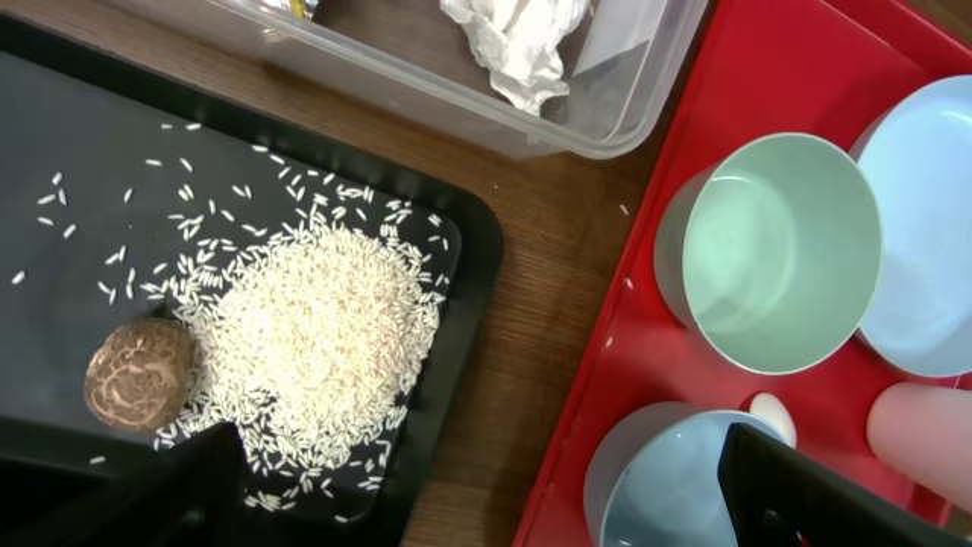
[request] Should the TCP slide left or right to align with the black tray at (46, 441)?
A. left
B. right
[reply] A
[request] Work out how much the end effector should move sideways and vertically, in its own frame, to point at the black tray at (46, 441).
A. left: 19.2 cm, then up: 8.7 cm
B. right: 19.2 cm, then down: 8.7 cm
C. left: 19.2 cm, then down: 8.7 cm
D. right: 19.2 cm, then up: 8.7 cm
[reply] C
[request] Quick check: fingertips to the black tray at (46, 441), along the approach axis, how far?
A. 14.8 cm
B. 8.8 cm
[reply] B
